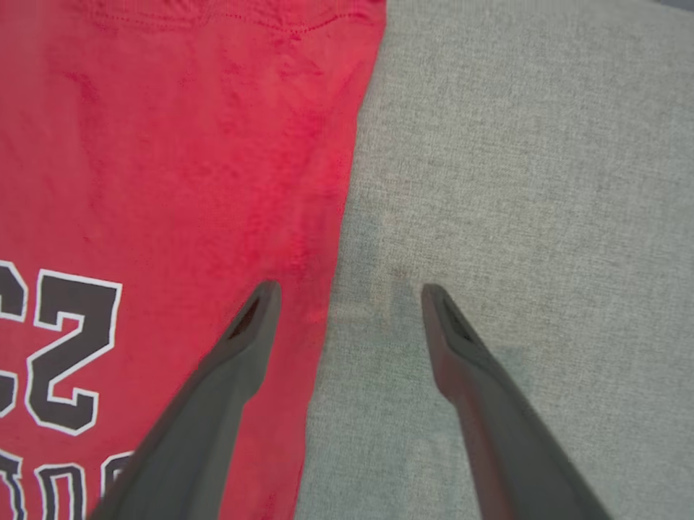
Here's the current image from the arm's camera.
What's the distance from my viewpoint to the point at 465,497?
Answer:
roughly 7.0 inches
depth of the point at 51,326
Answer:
roughly 6.4 inches
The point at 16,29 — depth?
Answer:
roughly 5.9 inches
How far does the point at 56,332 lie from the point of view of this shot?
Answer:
roughly 6.4 inches
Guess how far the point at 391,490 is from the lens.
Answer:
roughly 6.9 inches
